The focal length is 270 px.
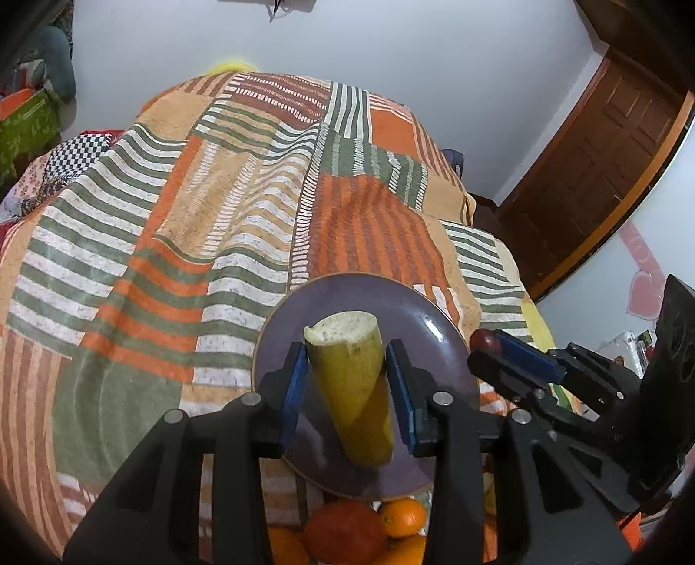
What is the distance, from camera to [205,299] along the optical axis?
0.193 m

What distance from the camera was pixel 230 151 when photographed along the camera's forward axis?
1.024ft

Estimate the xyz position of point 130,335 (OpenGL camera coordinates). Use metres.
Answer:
(-0.163, -0.041, -0.146)

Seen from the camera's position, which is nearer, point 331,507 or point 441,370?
point 331,507

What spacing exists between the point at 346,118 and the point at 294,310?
1.368 ft

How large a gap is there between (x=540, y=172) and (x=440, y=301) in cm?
206.7

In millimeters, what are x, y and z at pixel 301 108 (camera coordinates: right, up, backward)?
(-86, 311, -406)

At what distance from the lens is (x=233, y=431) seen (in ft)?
0.197

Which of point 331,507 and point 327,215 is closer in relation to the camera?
point 331,507

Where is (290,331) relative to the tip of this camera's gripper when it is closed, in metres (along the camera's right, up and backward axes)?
(-0.043, -0.003, -0.062)

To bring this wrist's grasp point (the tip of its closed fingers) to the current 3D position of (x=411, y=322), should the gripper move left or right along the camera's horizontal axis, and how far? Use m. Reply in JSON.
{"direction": "right", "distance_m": 0.059}

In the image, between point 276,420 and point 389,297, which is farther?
point 389,297

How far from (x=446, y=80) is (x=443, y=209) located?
3.789ft

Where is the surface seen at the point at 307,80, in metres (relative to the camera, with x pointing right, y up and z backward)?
(-0.090, 0.439, -0.461)

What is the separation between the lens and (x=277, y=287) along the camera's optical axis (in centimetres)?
22.6

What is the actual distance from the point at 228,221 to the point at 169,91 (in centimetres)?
30.9

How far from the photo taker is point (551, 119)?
131.0cm

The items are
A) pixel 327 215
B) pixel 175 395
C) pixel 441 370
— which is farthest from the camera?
pixel 327 215

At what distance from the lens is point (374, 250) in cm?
29.4

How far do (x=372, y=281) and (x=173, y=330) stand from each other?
181 millimetres

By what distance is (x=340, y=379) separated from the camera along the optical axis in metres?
0.108

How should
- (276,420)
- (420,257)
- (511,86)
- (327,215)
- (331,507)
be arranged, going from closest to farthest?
(276,420)
(331,507)
(327,215)
(420,257)
(511,86)

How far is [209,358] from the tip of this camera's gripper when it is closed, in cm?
10.7

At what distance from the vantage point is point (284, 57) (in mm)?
835

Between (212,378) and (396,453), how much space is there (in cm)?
14.5

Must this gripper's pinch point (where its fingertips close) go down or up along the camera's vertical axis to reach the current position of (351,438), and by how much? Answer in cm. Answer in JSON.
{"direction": "down", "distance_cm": 5.0}

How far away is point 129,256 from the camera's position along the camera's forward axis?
7.28 inches
